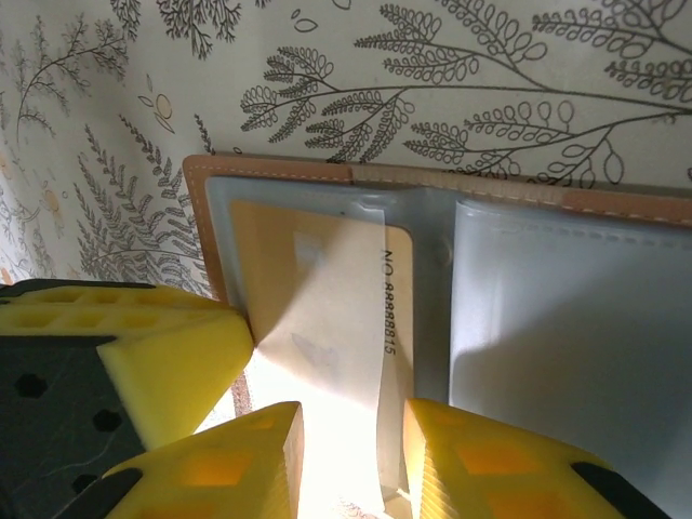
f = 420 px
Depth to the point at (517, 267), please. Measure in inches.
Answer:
3.0
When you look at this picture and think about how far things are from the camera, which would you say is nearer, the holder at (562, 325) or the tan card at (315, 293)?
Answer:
holder
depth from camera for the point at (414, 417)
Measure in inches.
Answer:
3.1
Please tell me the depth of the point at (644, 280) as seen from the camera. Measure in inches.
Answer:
2.6
